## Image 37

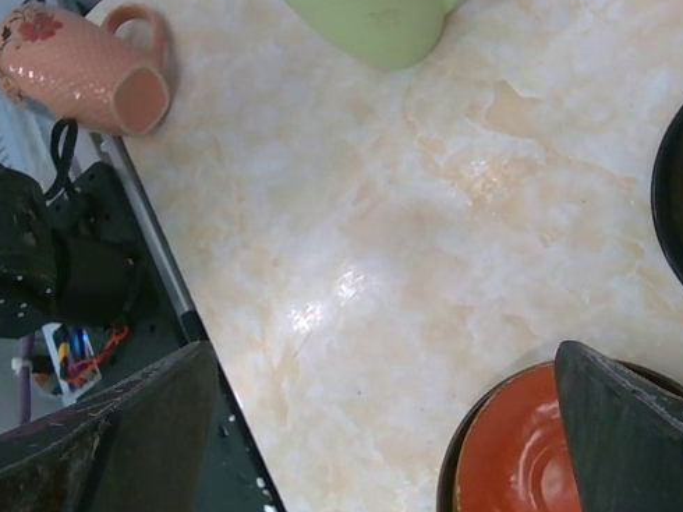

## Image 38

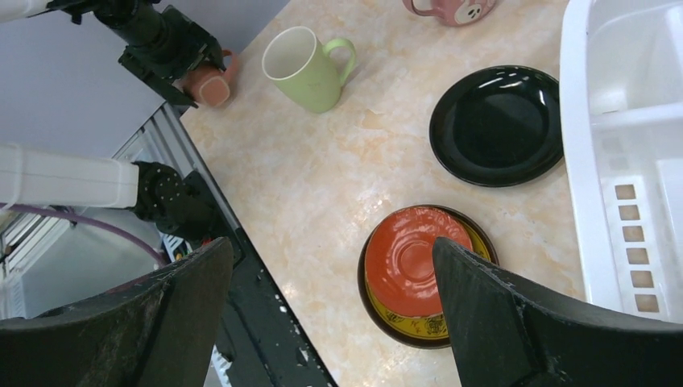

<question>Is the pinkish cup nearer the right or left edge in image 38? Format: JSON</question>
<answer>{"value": "right"}</answer>
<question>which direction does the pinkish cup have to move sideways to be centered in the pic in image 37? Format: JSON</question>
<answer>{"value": "right"}</answer>
